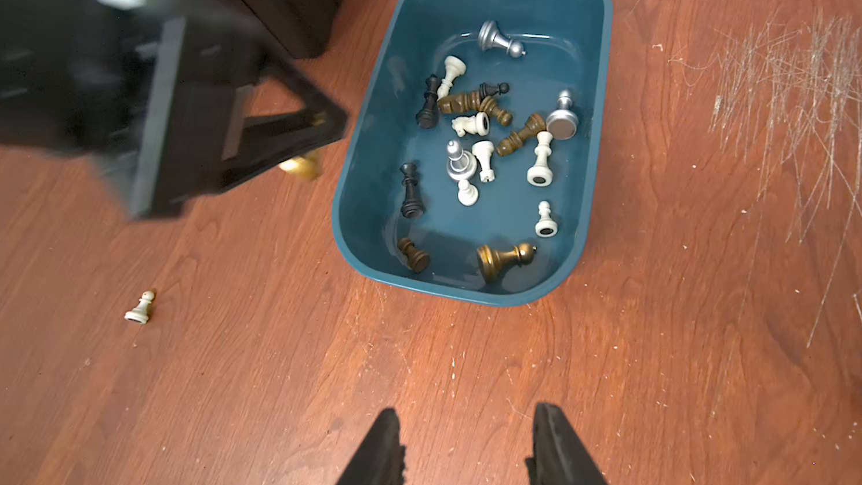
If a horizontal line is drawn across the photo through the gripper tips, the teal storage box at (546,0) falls above it.
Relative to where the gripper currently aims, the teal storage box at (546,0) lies 0.056 meters right and 0.089 meters up.
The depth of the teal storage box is 0.323 meters.
